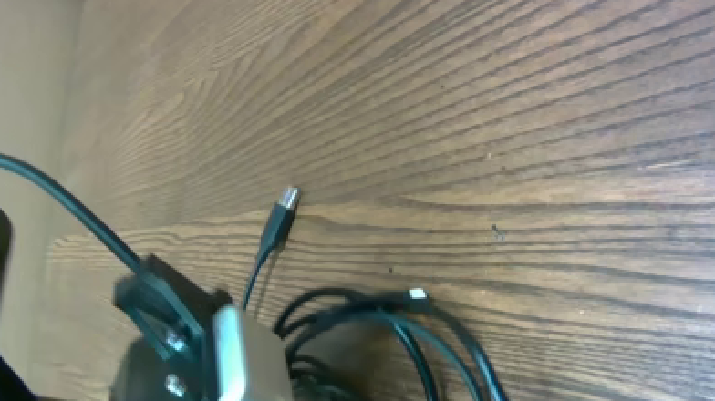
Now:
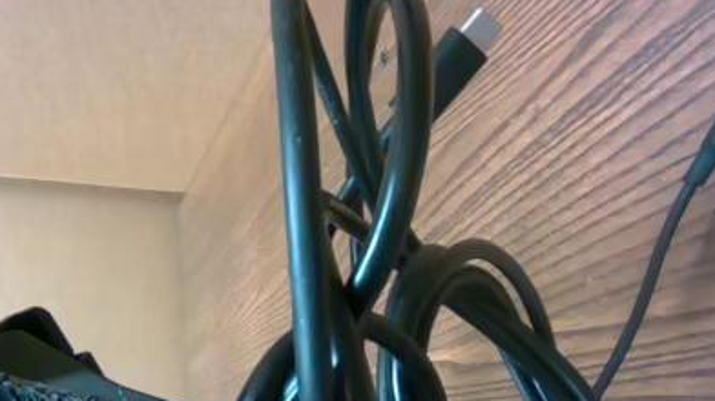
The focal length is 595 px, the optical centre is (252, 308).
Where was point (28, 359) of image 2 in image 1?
moved
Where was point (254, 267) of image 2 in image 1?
[149, 85]
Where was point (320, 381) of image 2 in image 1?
moved
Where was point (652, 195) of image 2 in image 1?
[577, 78]
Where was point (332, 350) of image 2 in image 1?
moved
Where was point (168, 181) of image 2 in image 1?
out of view
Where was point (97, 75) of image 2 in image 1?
out of view
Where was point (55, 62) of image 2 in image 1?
out of view
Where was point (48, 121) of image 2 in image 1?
out of view
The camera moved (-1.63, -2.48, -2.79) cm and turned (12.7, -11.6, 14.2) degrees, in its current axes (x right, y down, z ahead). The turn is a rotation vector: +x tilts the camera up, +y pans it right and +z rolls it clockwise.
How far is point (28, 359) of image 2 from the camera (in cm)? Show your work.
In image 1: it moved, so can't triangulate
Estimated depth ≈ 13.6 cm
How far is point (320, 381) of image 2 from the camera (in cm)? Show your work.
In image 1: it moved, so can't triangulate
Estimated depth ≈ 8.2 cm
